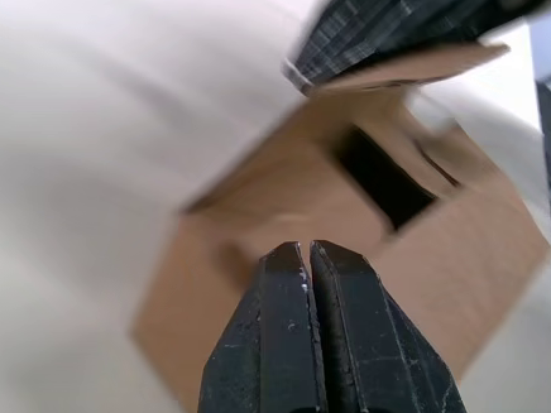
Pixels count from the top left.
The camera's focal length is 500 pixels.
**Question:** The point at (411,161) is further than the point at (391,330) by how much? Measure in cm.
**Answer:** 7

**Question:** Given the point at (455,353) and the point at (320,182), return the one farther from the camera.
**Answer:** point at (320,182)

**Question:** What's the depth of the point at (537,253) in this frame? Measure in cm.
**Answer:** 14

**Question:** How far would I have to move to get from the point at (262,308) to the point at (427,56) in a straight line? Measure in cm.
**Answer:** 9

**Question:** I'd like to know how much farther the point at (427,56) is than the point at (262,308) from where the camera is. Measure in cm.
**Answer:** 6

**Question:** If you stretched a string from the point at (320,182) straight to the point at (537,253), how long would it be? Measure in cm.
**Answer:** 7

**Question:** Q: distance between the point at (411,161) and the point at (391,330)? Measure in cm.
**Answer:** 8

